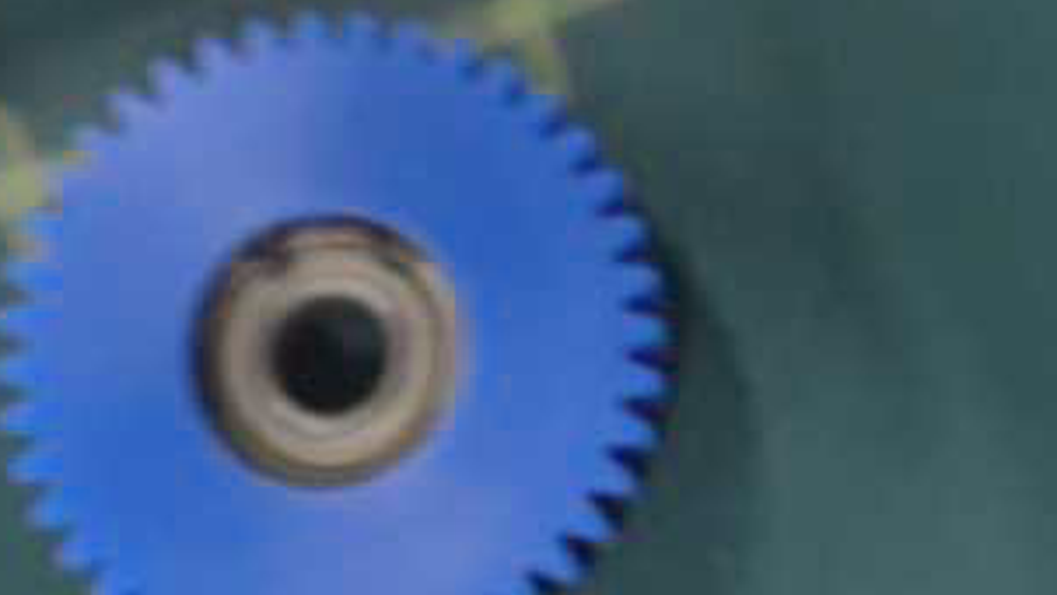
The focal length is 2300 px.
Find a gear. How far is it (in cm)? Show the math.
Position in the image: (337, 327)
Edges: (23, 446), (646, 235)
Apparent span = √((646 − 23)² + (446 − 235)²) = 658 px
Physical span ≈ 8.1 cm
Depth = focal length × physical span / apparent span = 2300 × 8.1 / 658 = 28.3 cm
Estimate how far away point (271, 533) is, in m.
0.282
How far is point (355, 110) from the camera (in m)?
0.282
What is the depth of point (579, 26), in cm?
29.9
